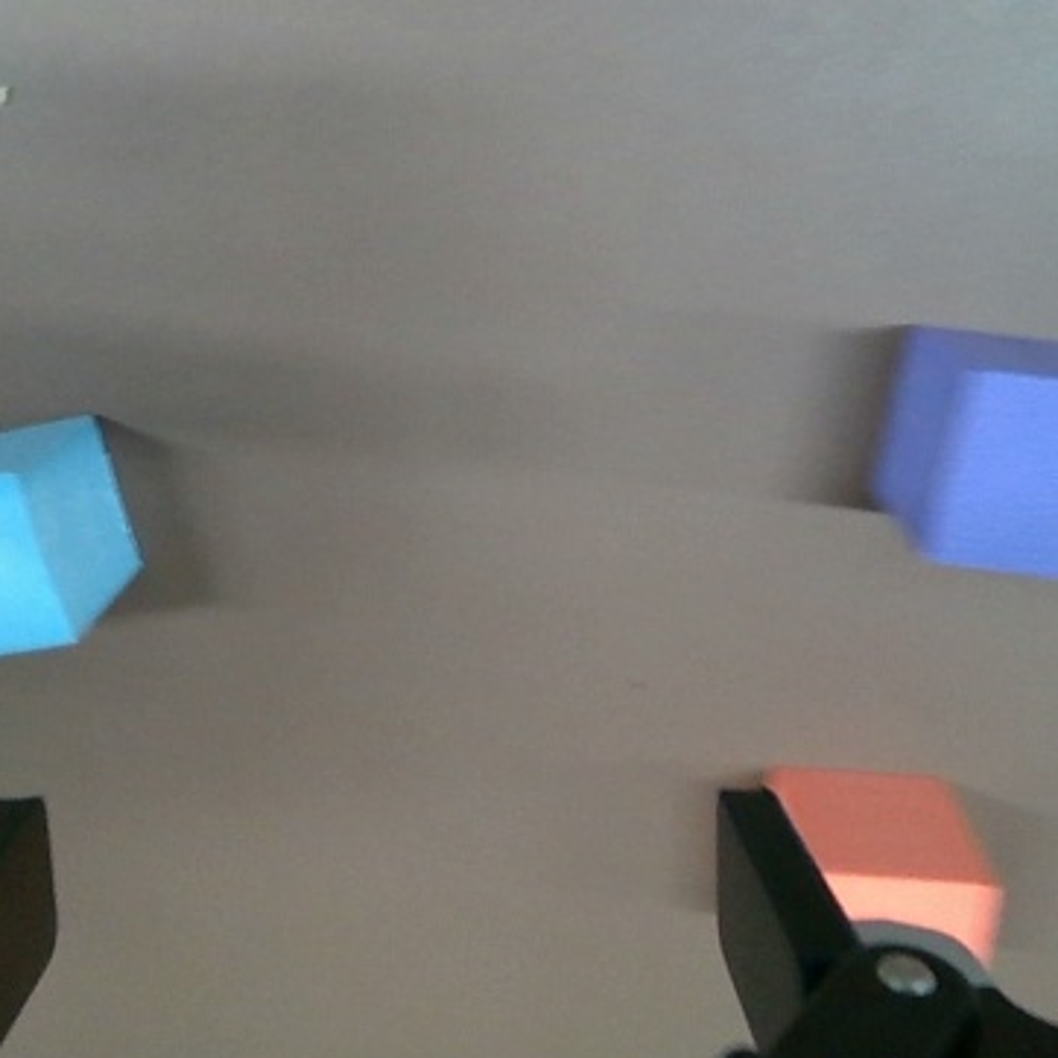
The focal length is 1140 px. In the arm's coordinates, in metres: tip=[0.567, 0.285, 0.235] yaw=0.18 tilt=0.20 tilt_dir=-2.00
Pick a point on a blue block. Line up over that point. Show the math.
Blue block: pixel (1, 542)
Spot straight below the gripper: (501, 384)
Offset right in the image ≈ -0.152 m
Offset up in the image ≈ -0.034 m
Image right, in the arm's axes = (cos(yaw), sin(yaw)) = (cos(0.18), sin(0.18)) = (0.984, 0.179)
Image up, in the arm's axes = (-sin(yaw), cos(yaw)) = (-0.179, 0.984)
Move = offset right × image right + offset up × image up = -0.152 × (0.984, 0.179) + (-0.034) × (-0.179, 0.984) = (-0.143, -0.061) m
Target = tip + move = (0.567, 0.285) + (-0.143, -0.061) = (0.424, 0.224) m
Distance to move = √((-0.143)² + (-0.061)²) = 0.155 m
Lined up before the move (within 0.02 m)? 0.155 ≥ 0.02, so no
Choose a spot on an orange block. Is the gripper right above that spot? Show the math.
Orange block: pixel (898, 851)
Spot straight below the gripper: (501, 384)
Offset right in the image ≈ 0.139 m
Offset up in the image ≈ -0.156 m
Image right, in the arm's axes = (cos(yaw), sin(yaw)) = (cos(0.18), sin(0.18)) = (0.984, 0.179)
Image up, in the arm's axes = (-sin(yaw), cos(yaw)) = (-0.179, 0.984)
Move = offset right × image right + offset up × image up = 0.139 × (0.984, 0.179) + (-0.156) × (-0.179, 0.984) = (0.165, -0.129) m
Target = tip + move = (0.567, 0.285) + (0.165, -0.129) = (0.732, 0.156) m
Distance to move = √(0.165² + (-0.129)²) = 0.209 m
Lined up (within 0.02 m)? 0.209 ≥ 0.02, so no
